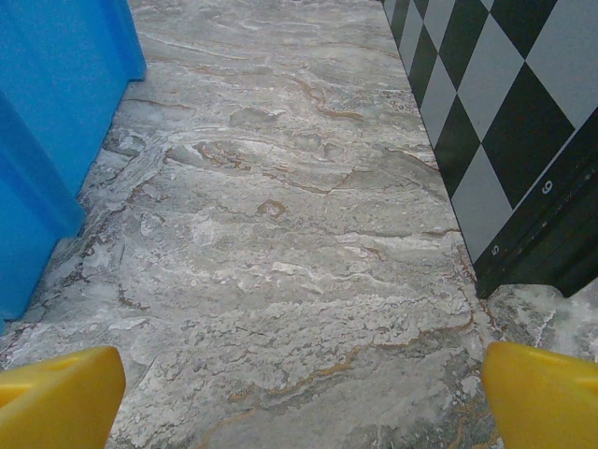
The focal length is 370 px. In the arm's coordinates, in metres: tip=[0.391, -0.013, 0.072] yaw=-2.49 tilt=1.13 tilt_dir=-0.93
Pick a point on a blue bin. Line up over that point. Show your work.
Blue bin: at (71, 56)
Going straight down, the gripper lands at: (301, 412)
Gap right in the picture ≈ -0.115 m
Gap up in the picture ≈ 0.149 m
Picture right, in the arm's axes = (cos(yaw), sin(yaw)) = (cos(-2.49), sin(-2.49)) = (-0.795, -0.606)
Picture up, in the arm's axes = (-sin(yaw), cos(yaw)) = (0.606, -0.795)
Move = gap right × picture right + gap up × picture up = -0.115 × (-0.795, -0.606) + 0.149 × (0.606, -0.795) = (0.182, -0.049) m
Goal = tip + move = (0.391, -0.013) + (0.182, -0.049) = (0.573, -0.062) m
Distance to move = √(0.182² + (-0.049)²) = 0.188 m
Lined up to begin with (within 0.02 m)? 0.188 ≥ 0.02, so no
